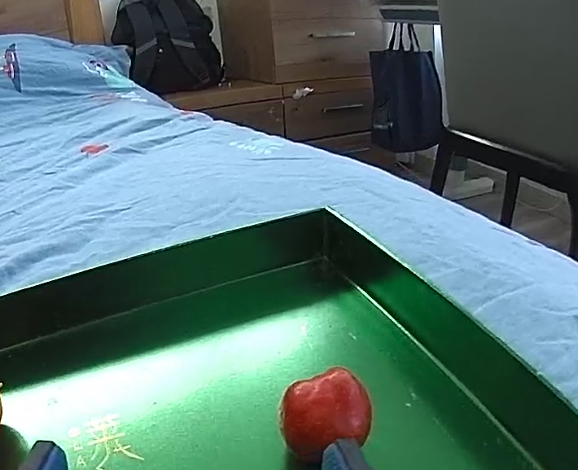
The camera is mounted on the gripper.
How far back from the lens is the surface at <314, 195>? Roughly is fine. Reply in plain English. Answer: Relative to the camera, the surface at <314, 195> sits at a depth of 403 mm.
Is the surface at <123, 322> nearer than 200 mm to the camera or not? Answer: no
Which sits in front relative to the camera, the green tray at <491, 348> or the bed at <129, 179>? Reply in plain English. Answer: Comparing the green tray at <491, 348> with the bed at <129, 179>, the nearer to the camera is the green tray.
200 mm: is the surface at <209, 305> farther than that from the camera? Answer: yes
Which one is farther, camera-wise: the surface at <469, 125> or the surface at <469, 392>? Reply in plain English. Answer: For the surface at <469, 125> versus the surface at <469, 392>, the deeper object is the surface at <469, 125>.
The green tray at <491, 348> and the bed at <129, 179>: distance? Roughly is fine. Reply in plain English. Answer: distance from the green tray at <491, 348> to the bed at <129, 179> is roughly 396 mm
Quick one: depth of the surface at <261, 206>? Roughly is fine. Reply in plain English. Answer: The range from the camera to the surface at <261, 206> is 386 mm.
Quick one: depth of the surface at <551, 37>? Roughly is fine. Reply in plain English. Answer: In this image, the depth of the surface at <551, 37> is roughly 754 mm.
